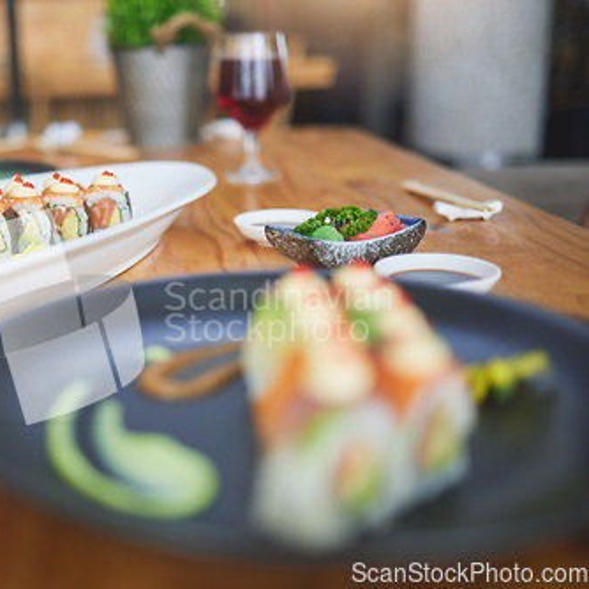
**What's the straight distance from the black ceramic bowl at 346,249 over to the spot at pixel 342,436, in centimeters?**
Just about 26.2 cm.

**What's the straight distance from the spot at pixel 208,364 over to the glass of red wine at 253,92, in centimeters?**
Just about 54.6 cm.

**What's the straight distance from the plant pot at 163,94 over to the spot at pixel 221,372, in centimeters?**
Just about 79.0 cm.

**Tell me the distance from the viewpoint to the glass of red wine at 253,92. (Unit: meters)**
1.111 m, roughly.

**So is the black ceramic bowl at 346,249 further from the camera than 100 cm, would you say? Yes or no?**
No

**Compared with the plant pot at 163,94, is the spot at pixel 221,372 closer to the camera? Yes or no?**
Yes

